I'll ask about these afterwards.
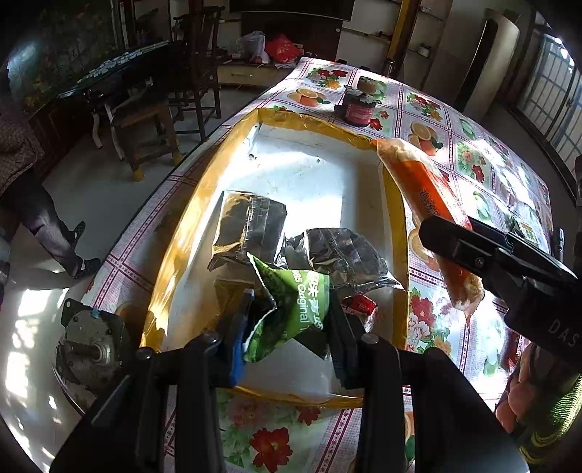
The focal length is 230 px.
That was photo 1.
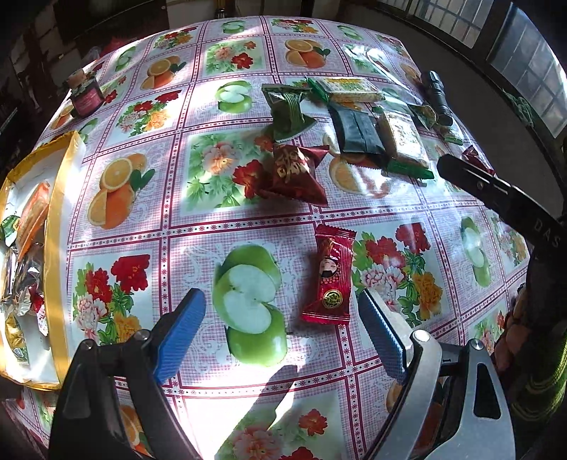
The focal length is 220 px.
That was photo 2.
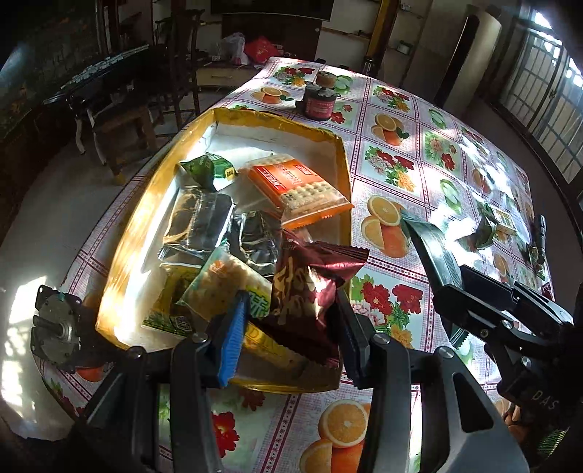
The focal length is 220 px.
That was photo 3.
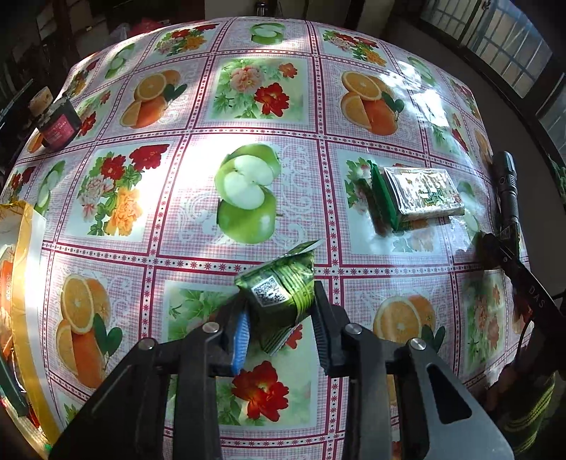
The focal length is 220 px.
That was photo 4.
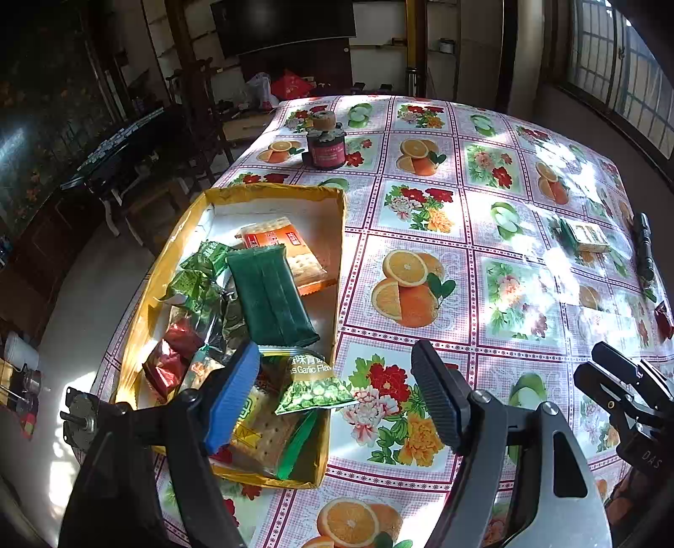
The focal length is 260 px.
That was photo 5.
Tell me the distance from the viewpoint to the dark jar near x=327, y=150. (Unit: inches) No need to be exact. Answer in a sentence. In camera coordinates, the dark jar near x=327, y=150 has a depth of 14 inches.
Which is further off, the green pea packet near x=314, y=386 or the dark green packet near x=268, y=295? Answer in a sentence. As for the green pea packet near x=314, y=386 and the dark green packet near x=268, y=295, the farther away is the dark green packet.
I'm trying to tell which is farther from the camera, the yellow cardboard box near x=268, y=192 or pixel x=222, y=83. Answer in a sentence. Comparing the yellow cardboard box near x=268, y=192 with pixel x=222, y=83, the object at greater depth is pixel x=222, y=83.
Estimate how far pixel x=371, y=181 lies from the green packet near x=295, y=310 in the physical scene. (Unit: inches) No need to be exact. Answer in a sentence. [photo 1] The distance of the green packet near x=295, y=310 from pixel x=371, y=181 is about 9 inches.
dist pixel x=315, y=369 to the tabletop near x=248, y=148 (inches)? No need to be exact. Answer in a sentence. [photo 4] The distance of pixel x=315, y=369 from the tabletop near x=248, y=148 is about 7 inches.
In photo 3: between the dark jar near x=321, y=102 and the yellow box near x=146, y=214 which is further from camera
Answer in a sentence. Out of the dark jar near x=321, y=102 and the yellow box near x=146, y=214, the one further from the camera is the dark jar.
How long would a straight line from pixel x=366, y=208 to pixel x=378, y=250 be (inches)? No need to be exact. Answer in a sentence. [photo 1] The straight-line distance between pixel x=366, y=208 and pixel x=378, y=250 is 2 inches.
